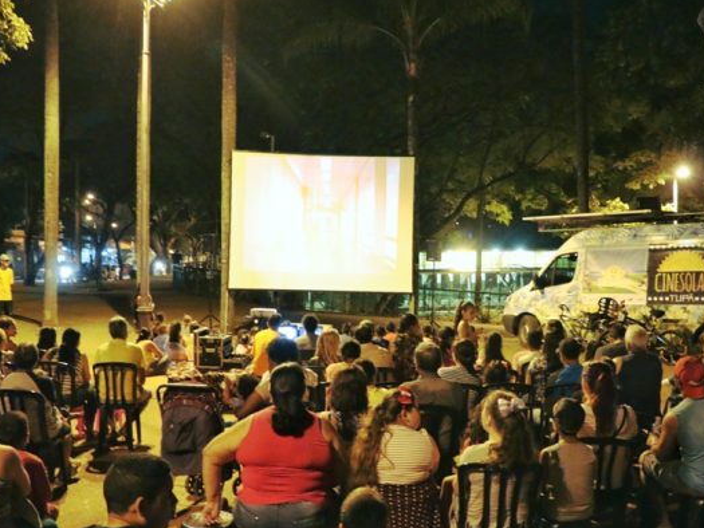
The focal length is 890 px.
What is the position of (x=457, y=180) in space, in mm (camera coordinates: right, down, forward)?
(3384, -2675, 28378)

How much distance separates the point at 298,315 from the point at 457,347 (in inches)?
757

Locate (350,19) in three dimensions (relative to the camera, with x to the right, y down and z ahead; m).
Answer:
(-0.03, -5.69, 20.82)

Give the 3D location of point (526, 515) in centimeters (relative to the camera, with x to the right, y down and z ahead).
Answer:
(90, 130, 457)

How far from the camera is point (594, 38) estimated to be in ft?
88.9

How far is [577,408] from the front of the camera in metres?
4.84

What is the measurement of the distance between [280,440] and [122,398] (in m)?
4.31

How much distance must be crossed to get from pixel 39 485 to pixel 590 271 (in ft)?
44.3

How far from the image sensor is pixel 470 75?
2595cm

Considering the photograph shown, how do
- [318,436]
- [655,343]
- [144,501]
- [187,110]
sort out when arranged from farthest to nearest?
[187,110], [655,343], [318,436], [144,501]

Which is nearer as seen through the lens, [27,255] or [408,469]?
[408,469]

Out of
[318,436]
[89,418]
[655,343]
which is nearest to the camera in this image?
[318,436]

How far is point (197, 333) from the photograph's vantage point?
36.0 feet

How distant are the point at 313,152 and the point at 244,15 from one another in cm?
482

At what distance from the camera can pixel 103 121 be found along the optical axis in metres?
38.1

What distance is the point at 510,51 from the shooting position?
1022 inches

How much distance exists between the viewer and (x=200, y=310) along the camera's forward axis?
92.7 ft

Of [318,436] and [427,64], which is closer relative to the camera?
[318,436]

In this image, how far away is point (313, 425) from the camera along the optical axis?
456 cm

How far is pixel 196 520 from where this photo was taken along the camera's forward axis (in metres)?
4.57

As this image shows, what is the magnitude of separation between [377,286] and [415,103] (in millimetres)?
7670

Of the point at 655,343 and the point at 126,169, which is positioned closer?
the point at 655,343

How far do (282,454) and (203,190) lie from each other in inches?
1154
